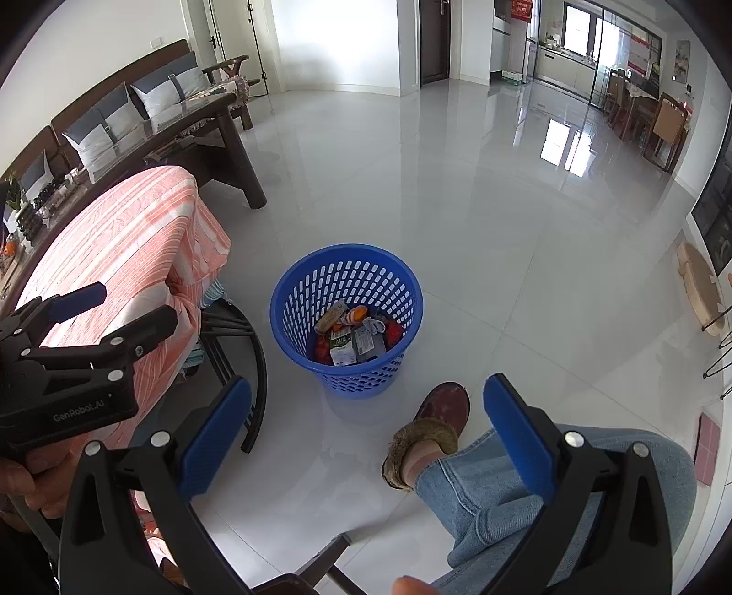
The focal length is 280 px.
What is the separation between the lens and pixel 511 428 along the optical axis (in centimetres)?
8.2

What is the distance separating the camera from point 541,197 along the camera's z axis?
1.003 meters

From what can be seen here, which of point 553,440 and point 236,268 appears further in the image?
point 236,268

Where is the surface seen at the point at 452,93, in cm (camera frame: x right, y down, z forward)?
(80.4, -192.0, 196.9)

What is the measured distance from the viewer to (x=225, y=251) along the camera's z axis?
57.7 centimetres

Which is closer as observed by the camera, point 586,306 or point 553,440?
point 553,440

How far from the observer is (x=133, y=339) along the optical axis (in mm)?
104

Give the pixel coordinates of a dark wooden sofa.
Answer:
[137, 105]

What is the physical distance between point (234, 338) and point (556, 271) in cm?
101.2

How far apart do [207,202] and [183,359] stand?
3.535 ft

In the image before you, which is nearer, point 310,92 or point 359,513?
point 359,513

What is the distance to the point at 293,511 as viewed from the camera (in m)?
0.473

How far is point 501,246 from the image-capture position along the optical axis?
2.766ft

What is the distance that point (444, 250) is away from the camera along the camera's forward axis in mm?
847

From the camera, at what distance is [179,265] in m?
0.366

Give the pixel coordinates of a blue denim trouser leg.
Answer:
[485,494]

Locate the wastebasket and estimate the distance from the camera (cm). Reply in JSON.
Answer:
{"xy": [346, 261], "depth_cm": 54.7}

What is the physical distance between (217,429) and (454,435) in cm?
48.9

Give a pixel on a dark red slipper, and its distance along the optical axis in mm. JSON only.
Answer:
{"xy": [442, 408], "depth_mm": 532}

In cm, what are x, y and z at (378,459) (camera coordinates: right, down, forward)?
(2.8, 33.4, 53.3)

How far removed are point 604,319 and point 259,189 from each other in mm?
1328
